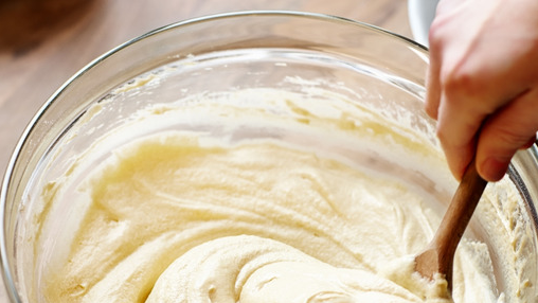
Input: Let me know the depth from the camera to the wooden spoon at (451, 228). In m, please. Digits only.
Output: 0.506
